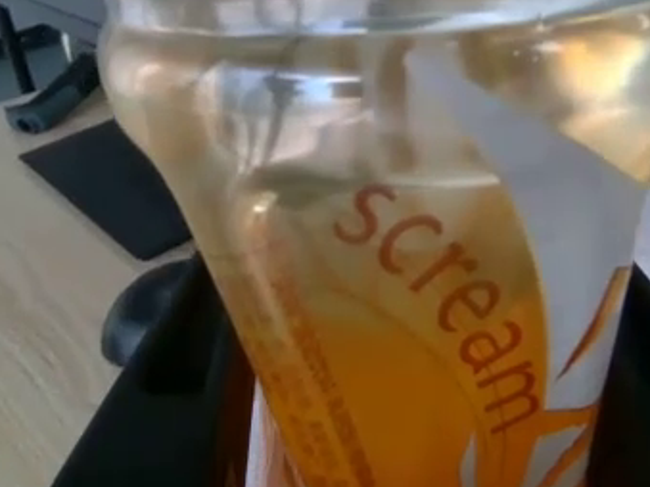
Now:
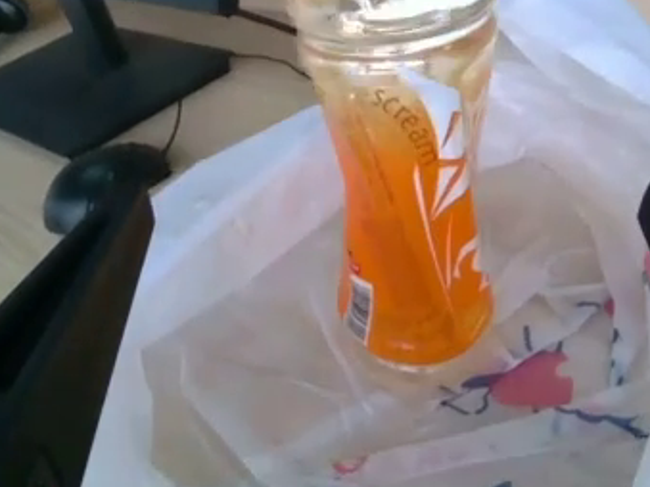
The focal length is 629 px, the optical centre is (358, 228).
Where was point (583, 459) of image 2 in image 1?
out of view
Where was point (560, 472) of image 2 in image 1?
out of view
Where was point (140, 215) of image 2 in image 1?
on the gripper
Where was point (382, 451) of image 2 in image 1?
out of view
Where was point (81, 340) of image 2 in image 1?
on the gripper
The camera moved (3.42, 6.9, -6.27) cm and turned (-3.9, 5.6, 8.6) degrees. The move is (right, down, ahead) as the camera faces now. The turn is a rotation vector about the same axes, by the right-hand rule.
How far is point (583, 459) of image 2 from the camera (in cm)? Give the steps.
Same point in image 1: out of view, so can't triangulate
Depth by eye ≈ 22.6 cm
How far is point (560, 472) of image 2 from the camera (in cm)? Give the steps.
Same point in image 1: out of view, so can't triangulate
Depth by eye ≈ 22.4 cm
